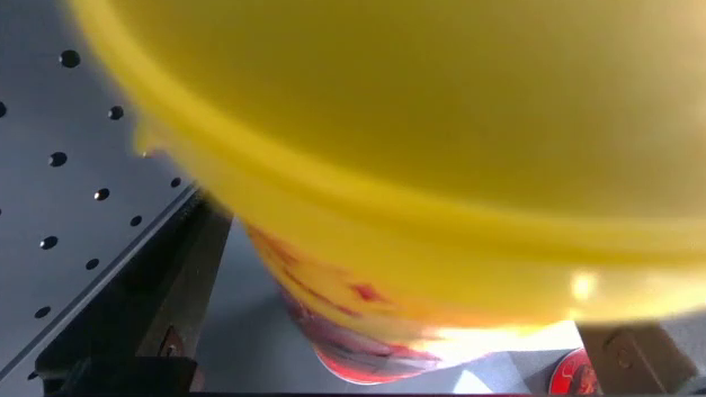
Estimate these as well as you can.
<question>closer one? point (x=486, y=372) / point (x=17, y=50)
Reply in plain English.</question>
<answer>From the camera's viewpoint, the closer of point (x=486, y=372) and point (x=17, y=50) is point (x=17, y=50).</answer>
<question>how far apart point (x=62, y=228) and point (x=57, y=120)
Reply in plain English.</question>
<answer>The direct distance between point (x=62, y=228) and point (x=57, y=120) works out to 44 mm.</answer>
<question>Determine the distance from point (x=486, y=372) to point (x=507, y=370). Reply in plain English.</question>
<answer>Point (x=507, y=370) lies at a distance from point (x=486, y=372) of about 11 mm.</answer>
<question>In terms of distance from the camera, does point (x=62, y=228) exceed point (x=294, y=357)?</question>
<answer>No</answer>
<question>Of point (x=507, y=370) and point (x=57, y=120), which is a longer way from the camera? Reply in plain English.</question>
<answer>In this photo, of point (x=507, y=370) and point (x=57, y=120), the more distant one is point (x=507, y=370).</answer>
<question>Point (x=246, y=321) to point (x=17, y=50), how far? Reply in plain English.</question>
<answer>Straight-line distance, point (x=246, y=321) to point (x=17, y=50): 155 mm.</answer>
